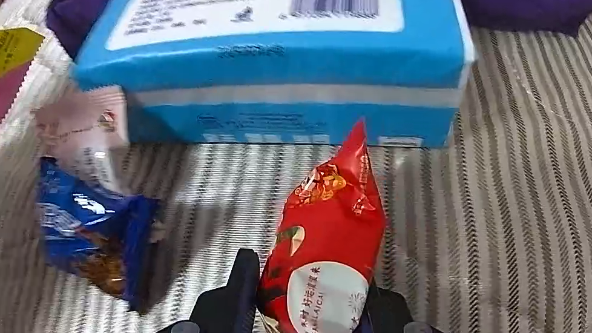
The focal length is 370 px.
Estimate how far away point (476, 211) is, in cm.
13.6
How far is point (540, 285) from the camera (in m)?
0.12
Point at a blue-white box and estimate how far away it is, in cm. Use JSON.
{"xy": [295, 36], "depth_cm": 11.5}
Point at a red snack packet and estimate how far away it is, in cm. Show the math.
Location: (319, 268)
Opposite edges: (277, 233), (375, 261)
Apparent size = √((375 - 277)² + (261 - 233)²) = 102 px
Real size ≈ 2.8 cm
Depth = focal length · real size / apparent size = 370 · 2.8 / 102 = 10.2 cm
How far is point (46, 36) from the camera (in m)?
0.26
